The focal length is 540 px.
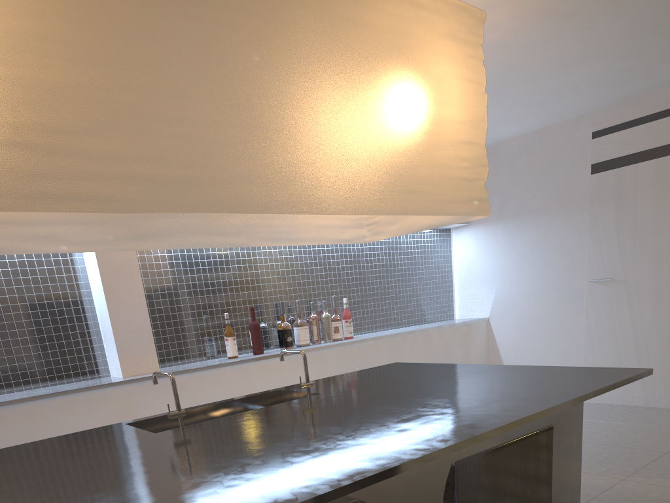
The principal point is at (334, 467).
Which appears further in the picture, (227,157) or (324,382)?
(324,382)

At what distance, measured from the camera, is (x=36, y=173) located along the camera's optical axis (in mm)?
711

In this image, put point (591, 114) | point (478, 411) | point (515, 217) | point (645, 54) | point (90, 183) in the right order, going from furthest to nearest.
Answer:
point (515, 217) > point (591, 114) > point (645, 54) > point (478, 411) > point (90, 183)

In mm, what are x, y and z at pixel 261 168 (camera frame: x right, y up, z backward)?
(-125, 507, -911)

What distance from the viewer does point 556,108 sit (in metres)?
2.14

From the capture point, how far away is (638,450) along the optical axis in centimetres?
183

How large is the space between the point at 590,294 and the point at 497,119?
0.84 metres

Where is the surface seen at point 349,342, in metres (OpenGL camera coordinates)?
(0.06, 0.53, -2.30)

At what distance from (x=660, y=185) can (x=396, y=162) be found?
162 centimetres

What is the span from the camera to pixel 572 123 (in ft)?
7.57

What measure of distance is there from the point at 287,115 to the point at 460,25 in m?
0.53

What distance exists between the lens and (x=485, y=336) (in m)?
2.90

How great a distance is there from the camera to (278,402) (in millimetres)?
1529

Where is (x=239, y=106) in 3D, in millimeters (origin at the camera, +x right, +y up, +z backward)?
(-154, 585, -872)

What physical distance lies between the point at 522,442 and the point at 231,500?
0.37 m

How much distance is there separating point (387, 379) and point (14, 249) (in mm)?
910

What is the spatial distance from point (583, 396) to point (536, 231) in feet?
6.11

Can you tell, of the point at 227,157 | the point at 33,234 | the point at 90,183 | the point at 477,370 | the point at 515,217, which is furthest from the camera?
the point at 515,217

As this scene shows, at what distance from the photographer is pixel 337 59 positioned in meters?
0.97

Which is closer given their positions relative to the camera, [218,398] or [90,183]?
[90,183]

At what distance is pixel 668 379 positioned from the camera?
2.29 m

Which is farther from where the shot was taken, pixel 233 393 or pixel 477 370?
pixel 233 393

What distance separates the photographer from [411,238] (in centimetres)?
272
